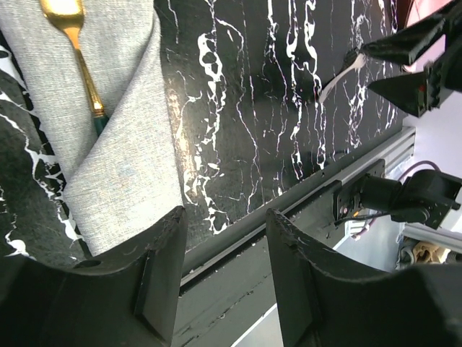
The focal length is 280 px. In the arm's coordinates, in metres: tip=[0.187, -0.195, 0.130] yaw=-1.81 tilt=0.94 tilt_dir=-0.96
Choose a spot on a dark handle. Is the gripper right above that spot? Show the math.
Dark handle: at (81, 58)
Going straight down, the gripper lands at: (145, 180)
Error right in the picture ≈ -0.036 m
Error up in the picture ≈ 0.086 m
Picture right, in the arm's axes = (cos(yaw), sin(yaw)) = (cos(-1.81), sin(-1.81)) = (-0.237, -0.972)
Picture up, in the arm's axes = (-sin(yaw), cos(yaw)) = (0.972, -0.237)
Move = error right × picture right + error up × picture up = -0.036 × (-0.237, -0.972) + 0.086 × (0.972, -0.237) = (0.092, 0.015) m
New position = tip + move = (0.187, -0.195) + (0.092, 0.015) = (0.279, -0.180) m
Distance to move = √(0.092² + 0.015²) = 0.093 m
Lined up (within 0.02 m)? 0.093 ≥ 0.02, so no
